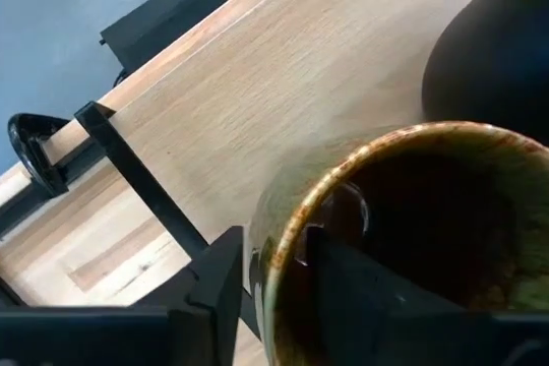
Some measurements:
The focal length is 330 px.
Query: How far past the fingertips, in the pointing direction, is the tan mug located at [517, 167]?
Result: 0.2 in.
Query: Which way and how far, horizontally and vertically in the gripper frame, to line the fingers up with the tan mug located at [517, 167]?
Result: Right 3.0 in; up 1.0 in.
